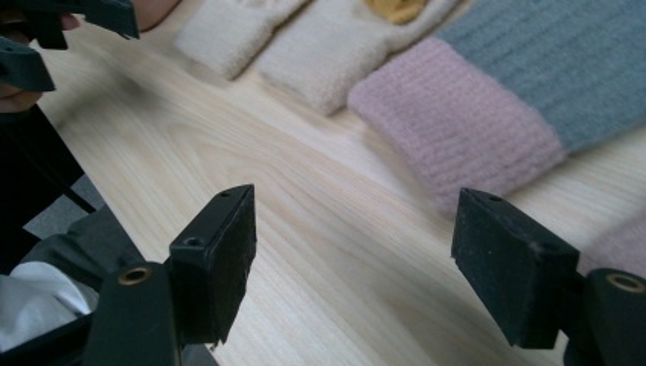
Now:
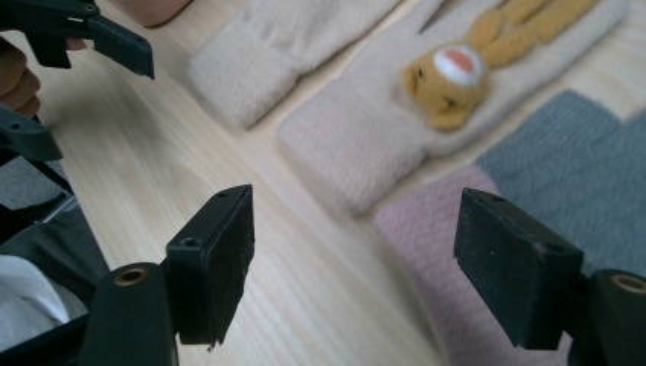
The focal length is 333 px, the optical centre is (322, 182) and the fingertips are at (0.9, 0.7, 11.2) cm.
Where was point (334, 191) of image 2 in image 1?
[309, 89]
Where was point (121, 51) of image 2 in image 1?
[107, 14]
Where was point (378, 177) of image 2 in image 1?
[348, 69]
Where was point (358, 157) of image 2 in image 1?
[328, 58]
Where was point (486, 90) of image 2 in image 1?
out of view
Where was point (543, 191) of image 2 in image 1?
[495, 43]
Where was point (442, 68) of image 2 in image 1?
out of view
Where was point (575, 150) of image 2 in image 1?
[520, 7]
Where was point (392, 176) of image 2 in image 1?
[360, 66]
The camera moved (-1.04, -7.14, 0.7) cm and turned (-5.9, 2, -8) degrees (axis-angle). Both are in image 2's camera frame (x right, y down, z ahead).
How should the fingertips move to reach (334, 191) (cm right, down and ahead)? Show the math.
Same point in image 1: (309, 89)
Lens distortion: small
Without the rotation = (309, 89) rotated by (5.9, -2, 8) degrees = (313, 49)
Shift in y = 49 - 191 = -142 px
Pixels from centre = 49 - 182 = -133 px
Depth = (focal length · move down - pixels from centre · move ahead) / shift = (333 · (-7.14) - (-133) · 0.7) / (-142) = (-2377.62 - (-93.1)) / (-142) = -2284.52 / (-142) = 16.1 cm
Right of the camera = (x - centre x) · depth / focal length = (334 - 322) · 16.1 / 333 = 0.6 cm
Down from the camera = (y - centre y) · depth / focal length = (191 - 182) · 16.1 / 333 = 0.4 cm
From the fingertips = (right, down, depth) - fingertips = (0.6, 0.4, 16.1) - (0.9, 0.7, 11.2) = (-0.3, -0.3, 4.9) cm
If I closed now, would that point be between the fingertips? no
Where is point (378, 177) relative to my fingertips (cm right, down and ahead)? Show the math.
Same point in image 1: (348, 69)
Lens distortion: small
Without the rotation = (348, 69) rotated by (5.9, -2, 8) degrees = (356, 34)
Shift in y = 34 - 177 = -143 px
Pixels from centre = 34 - 182 = -148 px
Depth = (focal length · move down - pixels from centre · move ahead) / shift = (333 · (-7.14) - (-148) · 0.7) / (-143) = (-2377.62 - (-103.6)) / (-143) = -2274.02 / (-143) = 15.9 cm
Right of the camera = (x - centre x) · depth / focal length = (378 - 322) · 15.9 / 333 = 2.7 cm
Down from the camera = (y - centre y) · depth / focal length = (177 - 182) · 15.9 / 333 = -0.2 cm
From the fingertips = (right, down, depth) - fingertips = (2.7, -0.2, 15.9) - (0.9, 0.7, 11.2) = (1.8, -0.9, 4.7) cm
If I closed now, would that point be between the fingertips? no
